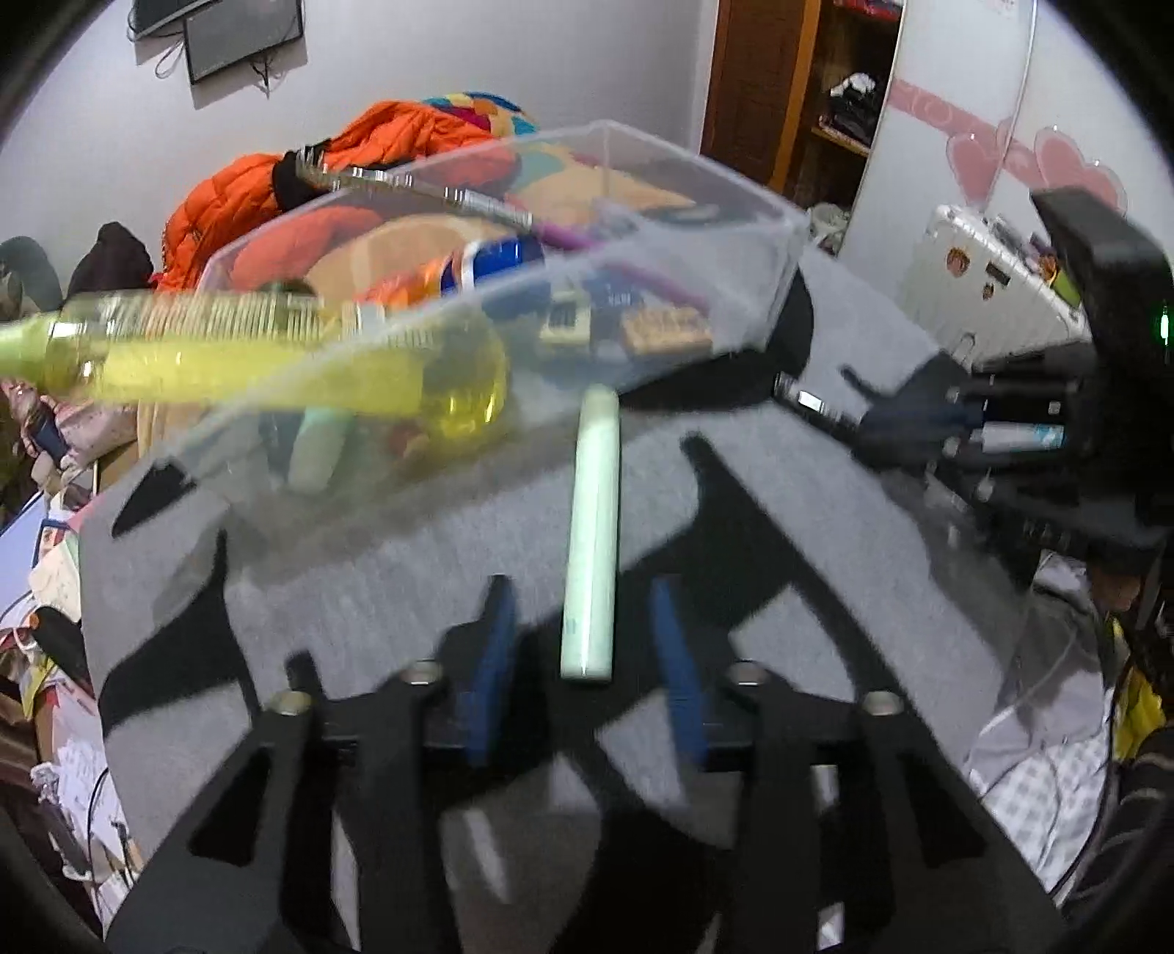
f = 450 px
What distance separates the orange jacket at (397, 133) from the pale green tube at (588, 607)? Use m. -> 0.758 meters
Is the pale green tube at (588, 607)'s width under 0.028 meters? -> yes
